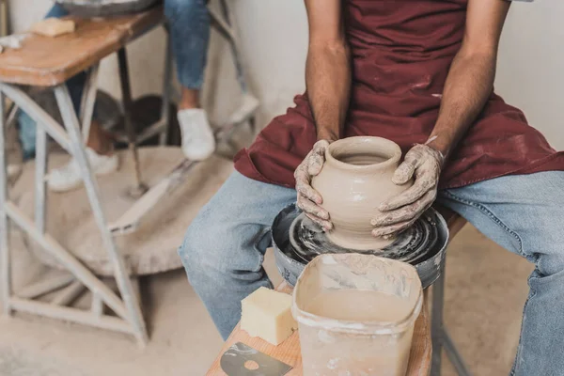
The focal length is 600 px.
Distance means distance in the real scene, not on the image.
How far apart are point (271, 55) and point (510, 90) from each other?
982mm

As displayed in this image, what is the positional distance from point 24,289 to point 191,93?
905 millimetres

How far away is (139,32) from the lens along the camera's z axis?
73.9 inches

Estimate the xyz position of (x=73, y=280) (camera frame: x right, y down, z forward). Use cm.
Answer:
(-75, 33, 217)

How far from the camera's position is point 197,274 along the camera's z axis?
129cm

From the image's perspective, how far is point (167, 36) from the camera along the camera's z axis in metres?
2.46

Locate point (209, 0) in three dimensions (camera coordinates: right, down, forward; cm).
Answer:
(-26, -68, 219)

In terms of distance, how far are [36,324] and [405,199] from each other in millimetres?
1499

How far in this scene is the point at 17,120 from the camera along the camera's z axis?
276 cm

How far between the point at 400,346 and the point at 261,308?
0.26 m

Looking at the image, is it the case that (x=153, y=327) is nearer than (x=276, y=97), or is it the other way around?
(x=153, y=327)

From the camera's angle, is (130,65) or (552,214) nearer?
(552,214)

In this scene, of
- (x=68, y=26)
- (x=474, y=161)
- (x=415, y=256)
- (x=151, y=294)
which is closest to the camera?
(x=415, y=256)

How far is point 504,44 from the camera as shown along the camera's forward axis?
2211 millimetres

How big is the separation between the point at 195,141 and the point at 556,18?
52.0 inches

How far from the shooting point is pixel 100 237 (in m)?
2.03

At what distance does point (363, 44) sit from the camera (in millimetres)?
1495

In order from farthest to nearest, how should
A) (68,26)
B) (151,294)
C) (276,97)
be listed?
(276,97) → (151,294) → (68,26)

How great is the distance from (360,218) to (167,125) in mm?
1828

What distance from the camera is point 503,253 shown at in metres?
2.23

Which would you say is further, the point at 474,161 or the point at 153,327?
the point at 153,327

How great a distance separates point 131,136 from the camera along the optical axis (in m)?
2.24

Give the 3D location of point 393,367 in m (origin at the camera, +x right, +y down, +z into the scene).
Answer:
(0.15, 0.24, 0.80)
